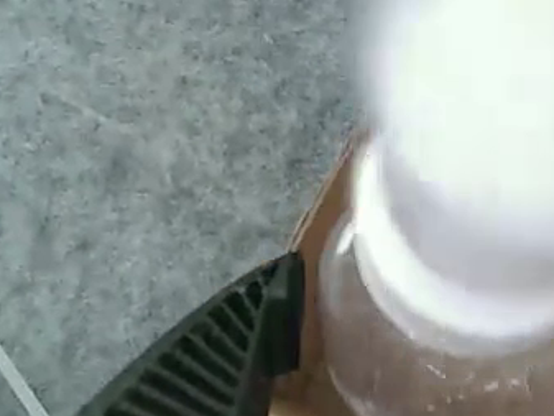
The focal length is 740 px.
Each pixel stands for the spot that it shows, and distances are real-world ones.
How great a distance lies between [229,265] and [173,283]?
1.6 cm

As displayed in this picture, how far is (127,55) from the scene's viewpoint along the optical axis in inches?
9.86

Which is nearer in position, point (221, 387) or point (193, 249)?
point (221, 387)

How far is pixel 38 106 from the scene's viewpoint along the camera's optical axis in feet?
0.821

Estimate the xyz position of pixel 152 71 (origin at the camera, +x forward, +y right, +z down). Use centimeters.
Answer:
(24.5, -4.0, -4.4)

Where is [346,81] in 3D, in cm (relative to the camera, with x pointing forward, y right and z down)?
(22.9, 2.1, -4.0)

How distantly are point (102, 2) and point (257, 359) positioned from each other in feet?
0.611

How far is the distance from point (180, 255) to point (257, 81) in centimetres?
6.0

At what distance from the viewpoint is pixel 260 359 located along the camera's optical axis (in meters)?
0.113

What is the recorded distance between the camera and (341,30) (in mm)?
238

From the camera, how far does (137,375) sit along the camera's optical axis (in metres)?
0.103

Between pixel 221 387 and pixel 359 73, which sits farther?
pixel 359 73

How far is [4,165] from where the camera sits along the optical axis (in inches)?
9.63

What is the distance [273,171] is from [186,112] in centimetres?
3.6

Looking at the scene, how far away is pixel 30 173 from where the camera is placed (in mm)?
241

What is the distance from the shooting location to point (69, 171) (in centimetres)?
23.8

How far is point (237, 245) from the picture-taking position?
214 mm

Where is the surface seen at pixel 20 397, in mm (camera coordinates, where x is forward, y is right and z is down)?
(212, -67, 49)

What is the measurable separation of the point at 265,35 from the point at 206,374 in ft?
0.521

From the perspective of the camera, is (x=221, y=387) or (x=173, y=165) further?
(x=173, y=165)
